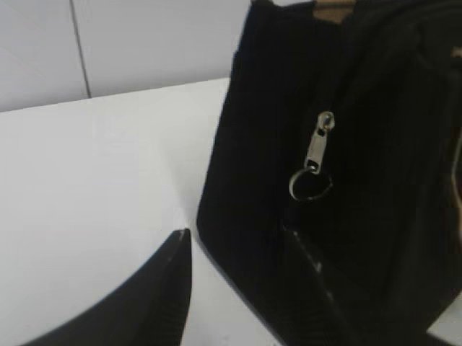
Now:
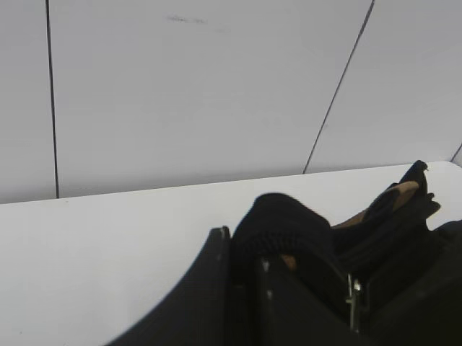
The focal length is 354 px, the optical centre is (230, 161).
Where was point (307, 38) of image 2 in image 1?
out of view
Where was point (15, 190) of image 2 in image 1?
[47, 94]
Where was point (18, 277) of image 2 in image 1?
[62, 158]
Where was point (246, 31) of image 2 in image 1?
out of view
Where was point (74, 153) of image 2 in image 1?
[95, 48]
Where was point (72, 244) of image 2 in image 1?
[109, 130]
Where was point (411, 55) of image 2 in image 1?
out of view
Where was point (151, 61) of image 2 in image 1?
out of view
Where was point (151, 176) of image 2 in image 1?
[176, 72]
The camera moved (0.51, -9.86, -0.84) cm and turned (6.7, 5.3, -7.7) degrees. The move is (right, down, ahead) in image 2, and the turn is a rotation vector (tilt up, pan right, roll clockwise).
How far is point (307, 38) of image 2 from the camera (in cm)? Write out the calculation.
In image 1: out of view, so can't triangulate
Estimated depth ≈ 46.4 cm
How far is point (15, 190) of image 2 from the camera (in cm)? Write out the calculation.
In image 1: (47, 94)
Lens distortion: small
Corrected for the turn = (47, 94) rotated by (-6.7, -5.3, 7.7) degrees = (16, 107)
Disparity in y = 107 - 190 = -83 px
Pixels from centre = 107 - 161 = -54 px
Depth = (focal length * move down - pixels from centre * move ahead) / disparity = (354 * (-9.86) - (-54) * (-0.84)) / (-83) = (-3490.44 - 45.36) / (-83) = -3535.8 / (-83) = 42.6 cm
